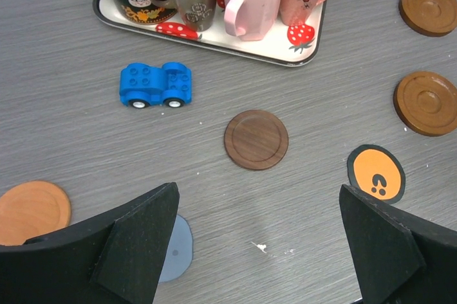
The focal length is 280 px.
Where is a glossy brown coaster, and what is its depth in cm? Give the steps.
Position in the image: (256, 133)
Edges: (224, 140), (288, 140)
Apparent size = 288 − 224 = 64 px
Physical size ≈ 8.9 cm
Depth = focal length × physical size ÷ apparent size = 280 × 8.9 ÷ 64 = 38.9 cm
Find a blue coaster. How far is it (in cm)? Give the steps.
Position in the image: (178, 258)
Edges: (172, 280), (188, 224)
Apparent size = √((188 − 172)² + (280 − 224)²) = 58 px
Physical size ≈ 6.7 cm
Depth = focal length × physical size ÷ apparent size = 280 × 6.7 ÷ 58 = 32.3 cm
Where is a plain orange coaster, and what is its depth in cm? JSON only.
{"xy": [31, 212], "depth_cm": 33.5}
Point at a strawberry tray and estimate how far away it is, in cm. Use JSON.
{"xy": [275, 51], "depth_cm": 43.7}
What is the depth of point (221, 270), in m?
0.340
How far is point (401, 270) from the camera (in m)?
0.083
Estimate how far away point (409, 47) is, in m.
0.468
